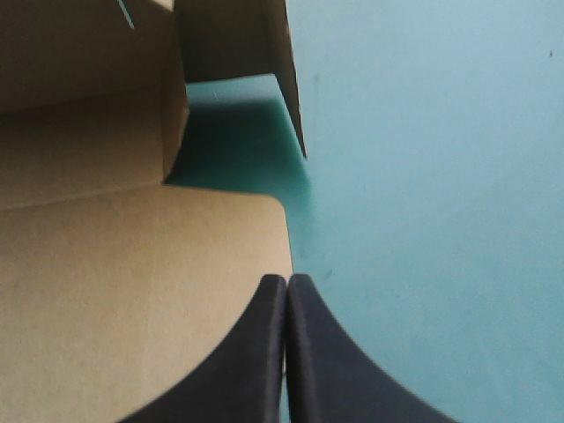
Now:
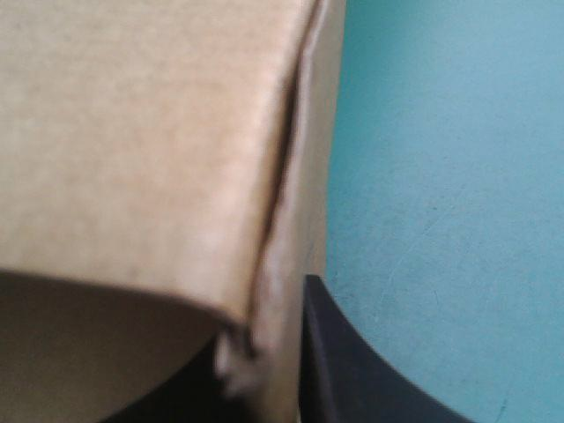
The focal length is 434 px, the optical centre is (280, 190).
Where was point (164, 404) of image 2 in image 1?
on the gripper
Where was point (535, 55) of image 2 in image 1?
out of view
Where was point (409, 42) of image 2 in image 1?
out of view
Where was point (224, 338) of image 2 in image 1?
on the gripper
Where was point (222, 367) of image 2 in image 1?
on the gripper
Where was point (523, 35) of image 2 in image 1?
out of view
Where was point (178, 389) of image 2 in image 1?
on the gripper
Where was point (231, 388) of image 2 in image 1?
on the gripper
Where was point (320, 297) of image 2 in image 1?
on the gripper
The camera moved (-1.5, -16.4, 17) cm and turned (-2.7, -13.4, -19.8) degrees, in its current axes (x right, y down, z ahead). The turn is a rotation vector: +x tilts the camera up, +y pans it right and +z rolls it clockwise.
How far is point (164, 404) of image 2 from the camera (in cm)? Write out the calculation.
Match in image 1: it moves with the camera, so can't triangulate
Estimated depth: about 6.2 cm
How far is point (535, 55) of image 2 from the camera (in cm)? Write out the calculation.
Match in image 1: out of view, so can't triangulate
Estimated depth: about 32.4 cm
